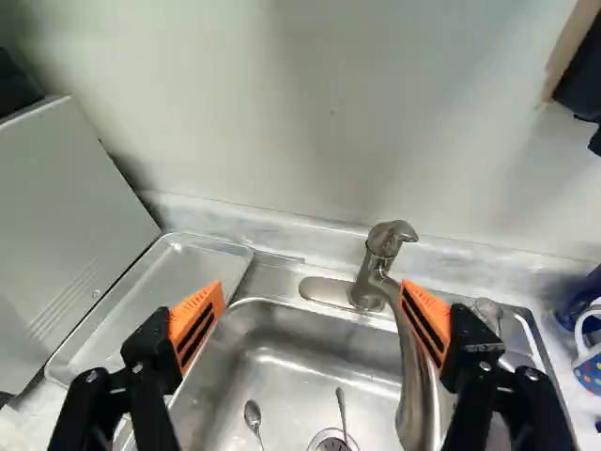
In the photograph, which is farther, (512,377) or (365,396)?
(365,396)

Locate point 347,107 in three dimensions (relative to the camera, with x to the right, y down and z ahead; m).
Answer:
(0.049, -0.165, 0.284)

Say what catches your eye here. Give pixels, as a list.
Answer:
- tray [155, 305]

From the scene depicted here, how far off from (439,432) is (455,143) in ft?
1.006

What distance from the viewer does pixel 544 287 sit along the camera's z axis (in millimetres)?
377

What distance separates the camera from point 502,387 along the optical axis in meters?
0.094

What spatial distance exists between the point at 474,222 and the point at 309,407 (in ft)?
1.581

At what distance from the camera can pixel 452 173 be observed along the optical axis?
0.312 metres

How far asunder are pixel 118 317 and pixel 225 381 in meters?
0.230

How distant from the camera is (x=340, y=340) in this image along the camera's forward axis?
42.9 cm

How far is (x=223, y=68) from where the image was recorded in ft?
0.927

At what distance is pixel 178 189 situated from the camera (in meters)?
0.473

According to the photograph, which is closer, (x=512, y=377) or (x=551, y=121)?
(x=512, y=377)

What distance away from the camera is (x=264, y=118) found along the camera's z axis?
1.051ft

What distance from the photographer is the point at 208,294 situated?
0.513ft

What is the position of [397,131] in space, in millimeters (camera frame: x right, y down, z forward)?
(116, -137, 290)

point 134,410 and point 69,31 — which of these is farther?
point 69,31

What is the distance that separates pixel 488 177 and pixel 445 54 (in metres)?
0.170
